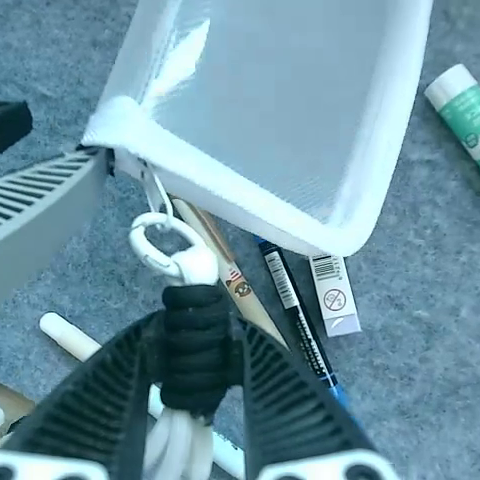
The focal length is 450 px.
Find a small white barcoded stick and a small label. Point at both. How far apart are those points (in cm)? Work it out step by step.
Small white barcoded stick: at (63, 332), depth ≈ 23.9 cm
Small label: at (274, 262), depth ≈ 22.5 cm
Gap across the image ≈ 11.7 cm
Depth gap = 23.9 - 22.5 = 1.4 cm
Distance = sqrt(gap across the image^2 + depth gap^2) = sqrt(11.7^2 + 1.4^2) = 11.8 cm
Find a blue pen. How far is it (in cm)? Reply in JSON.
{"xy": [312, 347], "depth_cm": 21.6}
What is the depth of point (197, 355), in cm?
11.4
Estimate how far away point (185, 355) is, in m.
0.114
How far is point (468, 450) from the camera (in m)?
0.209
